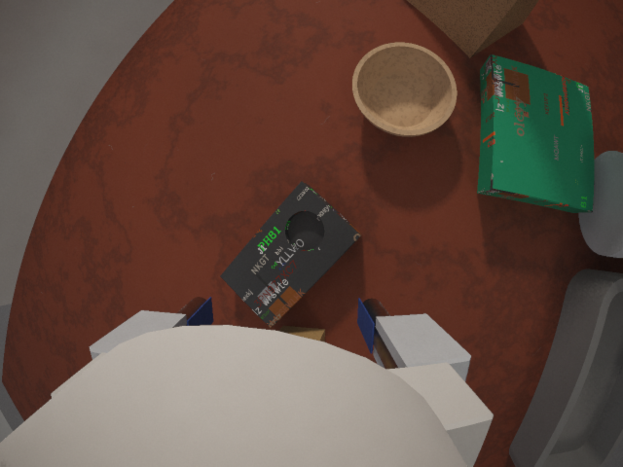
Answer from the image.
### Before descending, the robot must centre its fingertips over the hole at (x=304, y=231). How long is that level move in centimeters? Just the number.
4

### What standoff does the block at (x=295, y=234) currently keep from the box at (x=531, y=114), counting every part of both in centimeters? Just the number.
8

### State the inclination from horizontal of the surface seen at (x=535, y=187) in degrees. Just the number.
0

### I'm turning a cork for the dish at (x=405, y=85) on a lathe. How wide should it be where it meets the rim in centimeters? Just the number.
6

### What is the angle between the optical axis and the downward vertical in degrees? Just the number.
12

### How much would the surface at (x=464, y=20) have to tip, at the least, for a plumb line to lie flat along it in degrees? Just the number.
24

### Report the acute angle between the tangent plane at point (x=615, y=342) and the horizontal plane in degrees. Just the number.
0

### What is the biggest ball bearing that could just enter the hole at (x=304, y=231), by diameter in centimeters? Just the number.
2

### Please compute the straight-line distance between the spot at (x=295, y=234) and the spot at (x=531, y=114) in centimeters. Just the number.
16

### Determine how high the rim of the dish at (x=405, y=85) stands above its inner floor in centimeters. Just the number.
2

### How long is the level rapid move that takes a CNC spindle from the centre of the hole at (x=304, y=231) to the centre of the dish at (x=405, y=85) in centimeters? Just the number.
10

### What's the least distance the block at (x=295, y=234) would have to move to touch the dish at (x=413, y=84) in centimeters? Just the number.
5

